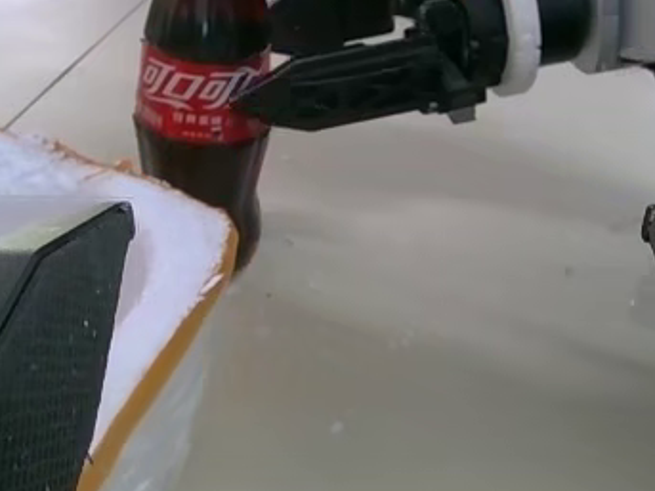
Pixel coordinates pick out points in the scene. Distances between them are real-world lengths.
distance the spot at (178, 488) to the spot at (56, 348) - 19.4 centimetres
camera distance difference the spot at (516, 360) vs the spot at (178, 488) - 6.8 centimetres
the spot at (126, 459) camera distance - 18.3 centimetres
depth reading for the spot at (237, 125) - 28.7 centimetres
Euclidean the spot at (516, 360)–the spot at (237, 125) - 15.3 centimetres
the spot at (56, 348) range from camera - 7.8 centimetres
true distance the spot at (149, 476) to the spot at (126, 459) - 2.7 centimetres
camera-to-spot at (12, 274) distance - 7.4 centimetres
